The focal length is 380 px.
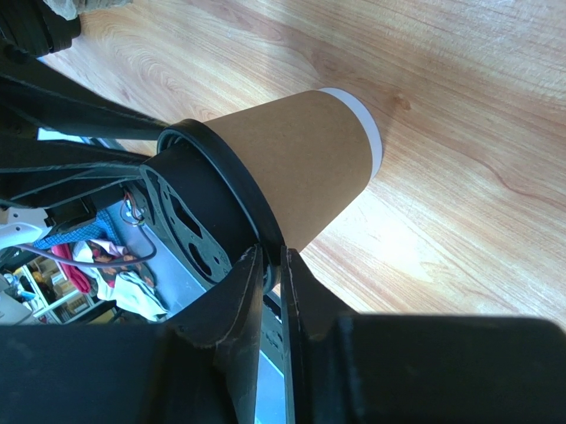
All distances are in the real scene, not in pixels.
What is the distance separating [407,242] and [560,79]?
0.376ft

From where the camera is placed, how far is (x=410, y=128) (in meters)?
0.185

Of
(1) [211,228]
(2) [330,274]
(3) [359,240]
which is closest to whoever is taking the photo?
(1) [211,228]

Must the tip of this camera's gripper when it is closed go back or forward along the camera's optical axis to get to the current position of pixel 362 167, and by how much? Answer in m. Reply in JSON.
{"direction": "forward", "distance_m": 0.050}

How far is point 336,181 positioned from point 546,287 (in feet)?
0.346

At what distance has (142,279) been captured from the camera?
93.8cm

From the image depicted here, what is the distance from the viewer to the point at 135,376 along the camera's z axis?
31 millimetres

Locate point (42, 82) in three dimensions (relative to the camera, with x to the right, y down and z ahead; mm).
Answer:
(-107, -57, 164)

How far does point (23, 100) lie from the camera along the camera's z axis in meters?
0.172

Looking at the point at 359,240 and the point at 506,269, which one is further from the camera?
the point at 359,240

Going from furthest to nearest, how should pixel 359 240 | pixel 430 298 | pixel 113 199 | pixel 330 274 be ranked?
1. pixel 113 199
2. pixel 330 274
3. pixel 359 240
4. pixel 430 298

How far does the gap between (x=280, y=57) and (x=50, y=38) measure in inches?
13.72

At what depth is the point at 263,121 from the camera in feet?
0.565

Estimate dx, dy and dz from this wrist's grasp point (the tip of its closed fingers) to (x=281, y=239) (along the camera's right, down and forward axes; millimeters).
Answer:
(4, -6, -2)

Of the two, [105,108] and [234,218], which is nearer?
[234,218]

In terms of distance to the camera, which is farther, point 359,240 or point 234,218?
point 359,240

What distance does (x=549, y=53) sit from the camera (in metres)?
0.130

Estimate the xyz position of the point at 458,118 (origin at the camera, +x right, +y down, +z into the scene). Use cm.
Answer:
(7.6, -4.0, 16.5)

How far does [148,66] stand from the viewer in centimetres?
36.6

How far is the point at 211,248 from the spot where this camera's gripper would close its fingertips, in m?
0.025

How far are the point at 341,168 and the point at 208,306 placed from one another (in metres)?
0.116

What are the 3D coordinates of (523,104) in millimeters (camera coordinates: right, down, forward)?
(90, -40, 144)

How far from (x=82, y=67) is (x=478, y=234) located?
1.816ft

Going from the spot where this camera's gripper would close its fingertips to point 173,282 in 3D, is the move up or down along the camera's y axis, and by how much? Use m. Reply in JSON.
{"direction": "down", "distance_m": 0.123}

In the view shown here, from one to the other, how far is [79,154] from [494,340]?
18.3 centimetres

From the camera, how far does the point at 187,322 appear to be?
7.7 cm

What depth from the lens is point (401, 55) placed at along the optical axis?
17.0cm
